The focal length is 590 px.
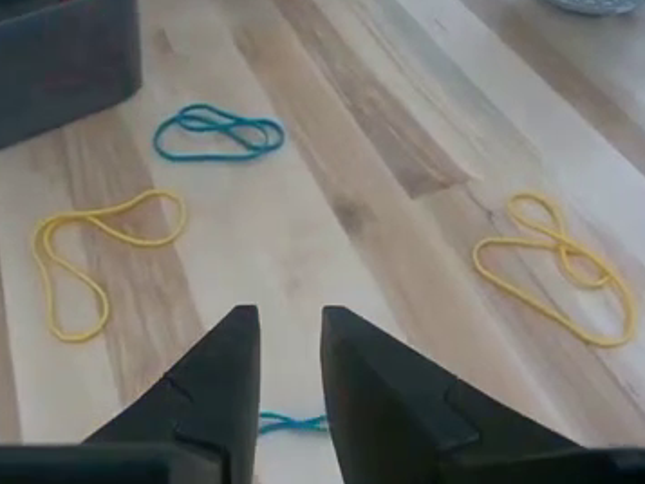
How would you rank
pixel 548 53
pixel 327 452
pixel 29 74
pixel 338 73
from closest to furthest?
pixel 327 452
pixel 29 74
pixel 338 73
pixel 548 53

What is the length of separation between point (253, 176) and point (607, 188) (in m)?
0.198

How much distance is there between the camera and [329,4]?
17.54 inches

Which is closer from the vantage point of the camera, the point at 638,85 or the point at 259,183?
the point at 259,183

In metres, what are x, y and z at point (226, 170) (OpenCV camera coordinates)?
(-0.056, -0.042, 0.338)

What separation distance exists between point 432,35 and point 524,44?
0.205ft

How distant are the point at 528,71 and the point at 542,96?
2.5 cm

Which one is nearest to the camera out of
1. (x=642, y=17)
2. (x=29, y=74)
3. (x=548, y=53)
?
(x=29, y=74)

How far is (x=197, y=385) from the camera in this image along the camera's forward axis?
7.2cm

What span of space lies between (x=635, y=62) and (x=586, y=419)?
10.54 inches

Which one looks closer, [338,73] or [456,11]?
[338,73]

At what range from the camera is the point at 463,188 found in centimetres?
34.5

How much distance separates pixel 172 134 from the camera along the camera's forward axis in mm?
352

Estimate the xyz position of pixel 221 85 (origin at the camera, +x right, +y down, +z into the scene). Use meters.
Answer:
(-0.067, -0.104, 0.383)

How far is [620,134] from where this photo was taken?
1.250ft

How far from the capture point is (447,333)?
0.949ft

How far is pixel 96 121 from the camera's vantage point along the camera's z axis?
0.353 m

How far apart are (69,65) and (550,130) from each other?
289 millimetres

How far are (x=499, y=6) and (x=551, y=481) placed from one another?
18.36 inches

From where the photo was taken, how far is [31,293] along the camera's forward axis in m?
0.280

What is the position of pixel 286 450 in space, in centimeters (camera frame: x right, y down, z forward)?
(-1.6, 8.7, 24.9)

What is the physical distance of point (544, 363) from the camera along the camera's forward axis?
0.937ft
